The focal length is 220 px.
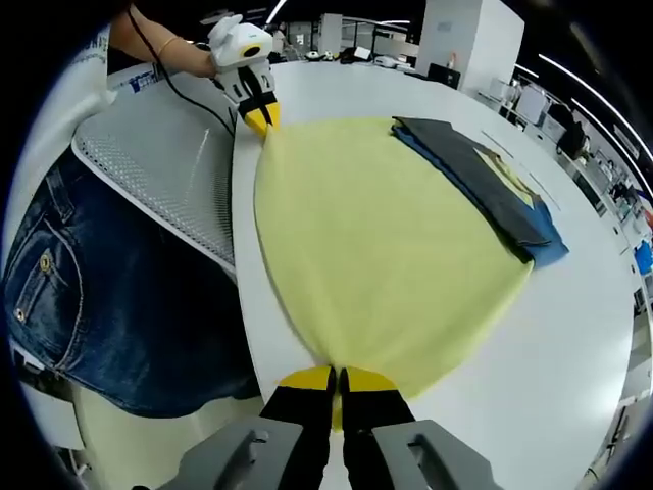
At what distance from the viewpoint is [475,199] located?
21.3cm

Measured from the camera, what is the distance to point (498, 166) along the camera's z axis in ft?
0.893

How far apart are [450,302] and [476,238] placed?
0.085 m

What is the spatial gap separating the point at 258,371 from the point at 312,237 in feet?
0.352

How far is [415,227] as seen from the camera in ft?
0.595

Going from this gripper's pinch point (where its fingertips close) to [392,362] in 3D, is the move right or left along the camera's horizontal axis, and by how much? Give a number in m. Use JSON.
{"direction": "right", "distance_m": 0.025}

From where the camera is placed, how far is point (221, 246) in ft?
0.540

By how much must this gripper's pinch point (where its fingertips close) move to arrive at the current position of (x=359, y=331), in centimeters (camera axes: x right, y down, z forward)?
(0.5, -1.3, 0.6)

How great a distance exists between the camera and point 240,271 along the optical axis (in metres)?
0.153

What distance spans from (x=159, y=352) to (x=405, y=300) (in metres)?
0.194

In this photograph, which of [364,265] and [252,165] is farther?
[252,165]

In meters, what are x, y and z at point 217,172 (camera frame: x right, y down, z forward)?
(-0.144, -0.115, 0.220)

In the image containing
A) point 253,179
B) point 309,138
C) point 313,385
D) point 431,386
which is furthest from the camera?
point 309,138

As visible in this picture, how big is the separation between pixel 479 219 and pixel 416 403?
194mm

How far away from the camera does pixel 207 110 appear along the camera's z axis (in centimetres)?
24.9

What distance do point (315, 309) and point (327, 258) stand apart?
0.133ft

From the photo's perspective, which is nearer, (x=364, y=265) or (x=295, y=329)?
(x=295, y=329)

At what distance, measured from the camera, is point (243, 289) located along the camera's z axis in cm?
14.5

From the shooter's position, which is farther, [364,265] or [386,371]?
[364,265]

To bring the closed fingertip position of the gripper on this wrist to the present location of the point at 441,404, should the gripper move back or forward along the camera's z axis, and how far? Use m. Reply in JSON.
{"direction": "back", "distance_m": 0.021}

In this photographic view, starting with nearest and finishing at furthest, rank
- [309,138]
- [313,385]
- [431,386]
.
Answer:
[313,385], [431,386], [309,138]

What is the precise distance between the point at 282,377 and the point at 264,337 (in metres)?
0.028

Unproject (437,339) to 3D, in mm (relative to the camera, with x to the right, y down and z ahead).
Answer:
(70, 51, 130)

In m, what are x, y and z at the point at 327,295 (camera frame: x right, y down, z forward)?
(-0.005, 0.021, 0.146)

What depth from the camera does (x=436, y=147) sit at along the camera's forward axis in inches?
10.35

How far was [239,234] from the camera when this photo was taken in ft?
0.559

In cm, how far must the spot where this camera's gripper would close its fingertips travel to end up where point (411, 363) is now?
3.9
